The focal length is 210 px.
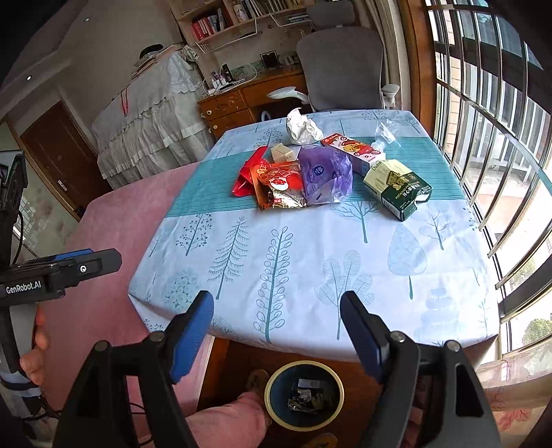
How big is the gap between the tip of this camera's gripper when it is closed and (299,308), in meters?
0.140

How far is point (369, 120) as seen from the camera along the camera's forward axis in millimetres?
495

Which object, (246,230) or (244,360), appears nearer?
(246,230)

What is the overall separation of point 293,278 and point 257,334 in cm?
9.0

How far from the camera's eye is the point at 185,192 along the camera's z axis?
521 millimetres

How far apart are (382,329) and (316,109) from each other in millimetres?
1267

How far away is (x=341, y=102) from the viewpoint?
946 mm

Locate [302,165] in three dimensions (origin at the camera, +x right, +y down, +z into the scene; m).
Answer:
(0.051, -0.143, 0.403)

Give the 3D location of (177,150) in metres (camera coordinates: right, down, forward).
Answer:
(-0.784, -0.687, 1.433)

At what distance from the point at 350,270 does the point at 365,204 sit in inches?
4.91

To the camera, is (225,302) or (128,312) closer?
(225,302)

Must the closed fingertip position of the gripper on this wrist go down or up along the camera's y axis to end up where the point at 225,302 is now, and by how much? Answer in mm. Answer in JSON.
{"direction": "down", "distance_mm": 59}

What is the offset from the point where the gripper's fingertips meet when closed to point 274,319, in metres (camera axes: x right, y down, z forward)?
(-0.004, 0.069, 0.127)

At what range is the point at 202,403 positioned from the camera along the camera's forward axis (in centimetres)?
54.7

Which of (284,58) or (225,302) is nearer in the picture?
(225,302)

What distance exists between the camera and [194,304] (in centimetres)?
10.0

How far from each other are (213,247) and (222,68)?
1.682m

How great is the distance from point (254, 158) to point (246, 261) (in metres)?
0.203

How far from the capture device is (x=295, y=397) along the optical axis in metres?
0.648

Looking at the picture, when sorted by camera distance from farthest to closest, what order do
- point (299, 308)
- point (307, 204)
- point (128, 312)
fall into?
1. point (128, 312)
2. point (307, 204)
3. point (299, 308)

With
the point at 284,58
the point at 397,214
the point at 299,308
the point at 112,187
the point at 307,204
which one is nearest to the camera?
the point at 299,308

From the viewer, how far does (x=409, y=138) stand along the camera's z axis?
404 millimetres

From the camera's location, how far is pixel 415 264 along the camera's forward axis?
237 millimetres

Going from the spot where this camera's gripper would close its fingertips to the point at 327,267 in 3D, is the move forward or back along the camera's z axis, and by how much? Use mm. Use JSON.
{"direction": "forward", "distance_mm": 150}

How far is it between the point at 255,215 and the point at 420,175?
12.97 inches

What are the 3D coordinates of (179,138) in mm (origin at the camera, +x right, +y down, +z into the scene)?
(-732, -746, 1341)

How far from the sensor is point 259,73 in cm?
122.9
